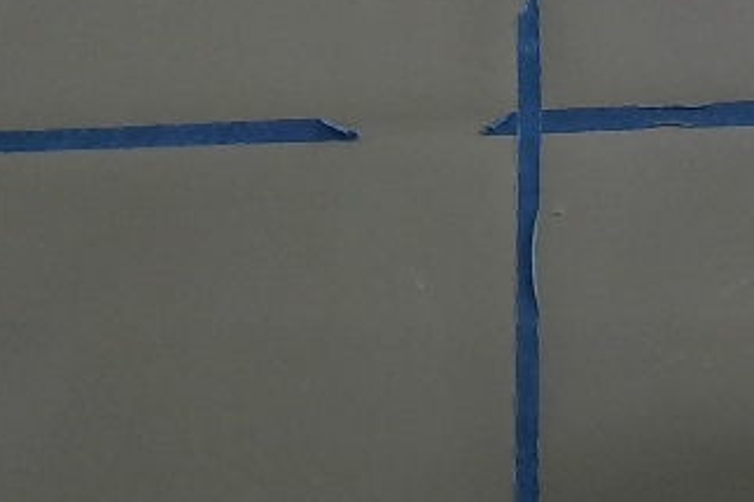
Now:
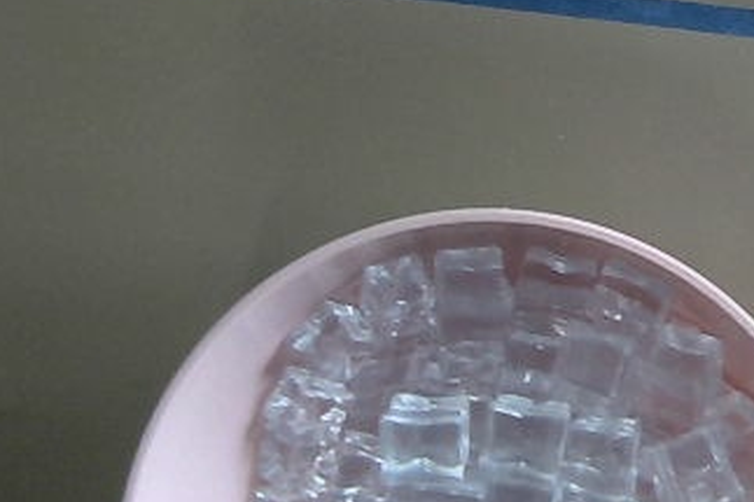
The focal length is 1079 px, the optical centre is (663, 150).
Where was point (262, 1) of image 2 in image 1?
out of view
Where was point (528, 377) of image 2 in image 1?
out of view
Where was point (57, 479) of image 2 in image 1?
out of view
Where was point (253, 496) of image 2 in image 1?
out of view
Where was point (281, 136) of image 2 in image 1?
out of view
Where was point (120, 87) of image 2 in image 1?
out of view
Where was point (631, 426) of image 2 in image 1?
out of view
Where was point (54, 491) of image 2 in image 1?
out of view
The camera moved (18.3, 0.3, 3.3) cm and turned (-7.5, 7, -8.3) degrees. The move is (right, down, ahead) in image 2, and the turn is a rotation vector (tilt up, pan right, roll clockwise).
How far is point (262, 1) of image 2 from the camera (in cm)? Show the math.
In image 1: out of view, so can't triangulate
Depth: about 38.8 cm
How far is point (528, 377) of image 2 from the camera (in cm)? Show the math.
In image 1: out of view, so can't triangulate
Depth: about 33.4 cm
